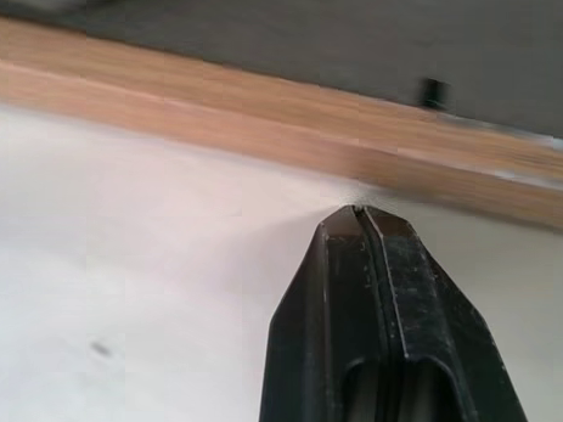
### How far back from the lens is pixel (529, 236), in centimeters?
10.1 cm.

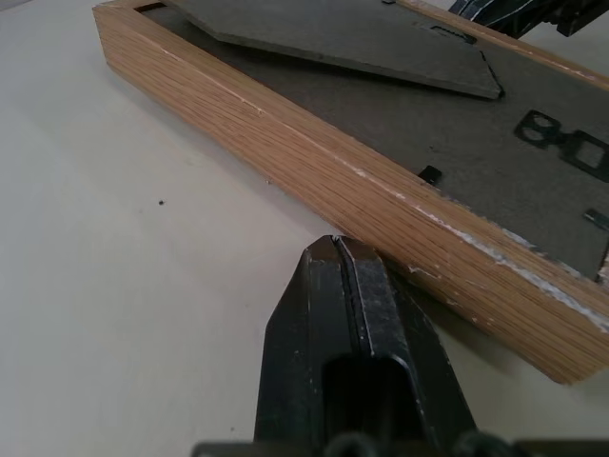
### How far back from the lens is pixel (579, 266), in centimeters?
8.1 cm.

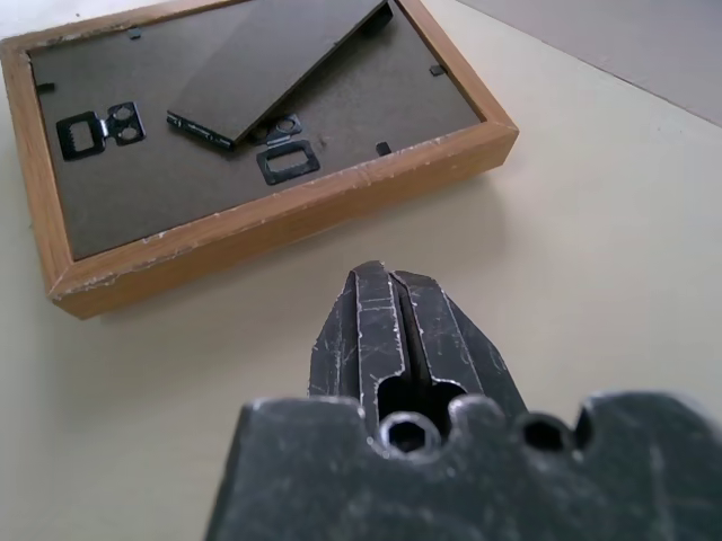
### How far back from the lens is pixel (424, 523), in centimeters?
4.0 cm.

